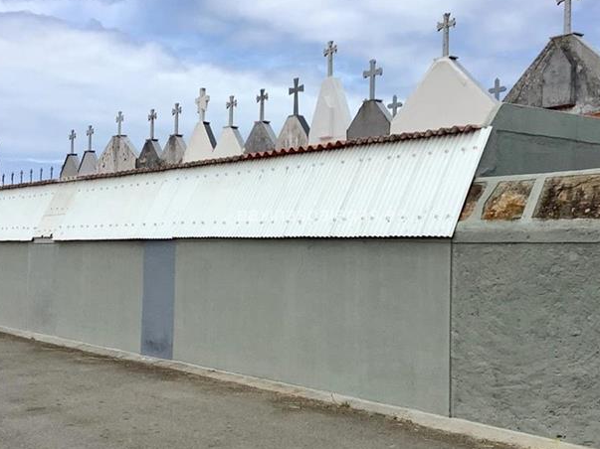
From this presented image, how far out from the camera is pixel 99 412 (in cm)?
995

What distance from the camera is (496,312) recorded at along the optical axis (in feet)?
27.8

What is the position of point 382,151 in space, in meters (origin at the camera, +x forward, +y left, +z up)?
(10.57, -1.04, 0.92)

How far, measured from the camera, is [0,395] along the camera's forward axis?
1112cm

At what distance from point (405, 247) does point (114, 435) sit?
3737 millimetres

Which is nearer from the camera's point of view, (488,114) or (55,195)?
(488,114)

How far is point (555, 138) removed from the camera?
10303 mm

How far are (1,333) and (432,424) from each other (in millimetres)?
12971

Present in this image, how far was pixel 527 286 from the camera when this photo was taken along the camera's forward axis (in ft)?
26.8

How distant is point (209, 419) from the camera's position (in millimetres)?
9420

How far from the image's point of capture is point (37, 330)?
60.1ft

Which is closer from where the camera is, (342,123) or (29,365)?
(29,365)

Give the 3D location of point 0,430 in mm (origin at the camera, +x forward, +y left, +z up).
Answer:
(9061, 3176, -2190)

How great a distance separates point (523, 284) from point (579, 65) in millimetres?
8337

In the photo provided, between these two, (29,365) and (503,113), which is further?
(29,365)

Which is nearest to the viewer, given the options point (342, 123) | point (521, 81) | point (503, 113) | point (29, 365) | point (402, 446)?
point (402, 446)

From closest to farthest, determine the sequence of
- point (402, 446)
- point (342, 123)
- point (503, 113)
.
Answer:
point (402, 446), point (503, 113), point (342, 123)

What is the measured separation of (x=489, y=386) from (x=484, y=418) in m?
0.33

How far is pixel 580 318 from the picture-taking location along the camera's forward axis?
7.65 m

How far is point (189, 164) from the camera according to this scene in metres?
14.5

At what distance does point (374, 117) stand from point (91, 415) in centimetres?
1287

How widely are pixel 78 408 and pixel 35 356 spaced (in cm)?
516

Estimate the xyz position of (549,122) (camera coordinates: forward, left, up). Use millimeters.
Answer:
(10194, -3044, 1244)
